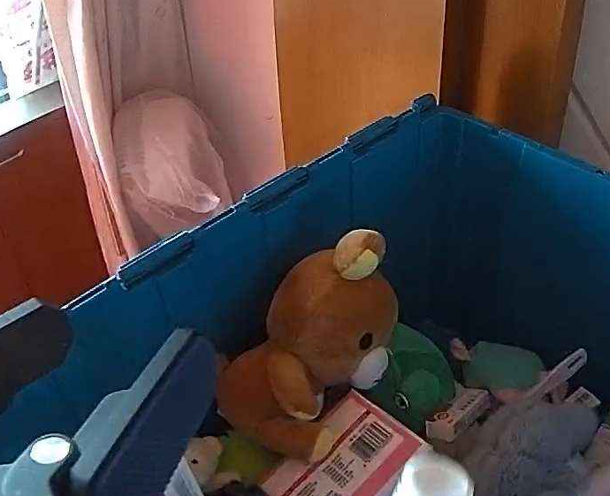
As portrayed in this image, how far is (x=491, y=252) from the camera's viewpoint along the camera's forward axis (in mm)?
571

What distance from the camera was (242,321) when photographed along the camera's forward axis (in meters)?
0.45

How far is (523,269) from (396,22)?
0.32m

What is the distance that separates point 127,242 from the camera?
1275 millimetres

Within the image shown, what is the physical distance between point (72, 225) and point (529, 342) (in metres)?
1.23

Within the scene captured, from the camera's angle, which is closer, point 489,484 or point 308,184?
point 489,484

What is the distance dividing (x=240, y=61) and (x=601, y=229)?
3.080 ft

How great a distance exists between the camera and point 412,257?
0.60 m

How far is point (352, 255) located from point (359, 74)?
36.5cm

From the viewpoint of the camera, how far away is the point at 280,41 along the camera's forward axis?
768mm

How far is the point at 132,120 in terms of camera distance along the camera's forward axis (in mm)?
1189

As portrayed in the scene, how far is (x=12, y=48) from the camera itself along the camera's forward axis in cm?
133.2

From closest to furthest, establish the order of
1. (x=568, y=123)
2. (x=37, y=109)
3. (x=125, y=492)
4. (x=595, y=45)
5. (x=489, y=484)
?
(x=125, y=492)
(x=489, y=484)
(x=595, y=45)
(x=568, y=123)
(x=37, y=109)

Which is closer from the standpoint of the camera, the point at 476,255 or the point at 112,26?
the point at 476,255

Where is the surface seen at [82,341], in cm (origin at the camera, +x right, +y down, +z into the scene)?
(-15.9, 6.8, 35.7)

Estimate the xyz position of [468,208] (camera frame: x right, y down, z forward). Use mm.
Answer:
(177, -42, 571)

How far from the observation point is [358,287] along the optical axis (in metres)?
0.41

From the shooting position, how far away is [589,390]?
54.7 centimetres

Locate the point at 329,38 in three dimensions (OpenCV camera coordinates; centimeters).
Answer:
(2.6, -27.8, 68.8)

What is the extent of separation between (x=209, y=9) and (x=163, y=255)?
98.7 centimetres

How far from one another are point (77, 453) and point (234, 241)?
13.53 inches

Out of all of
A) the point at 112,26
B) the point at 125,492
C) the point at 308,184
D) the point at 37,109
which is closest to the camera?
the point at 125,492

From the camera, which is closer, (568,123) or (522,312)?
(522,312)
